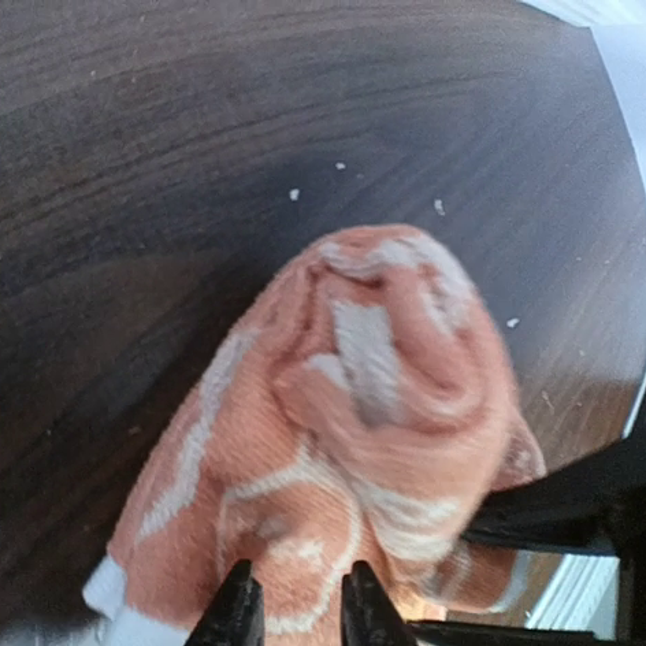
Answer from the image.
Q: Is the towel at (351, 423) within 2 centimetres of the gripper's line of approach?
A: Nope
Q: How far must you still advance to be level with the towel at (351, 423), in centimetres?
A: 0.7 centimetres
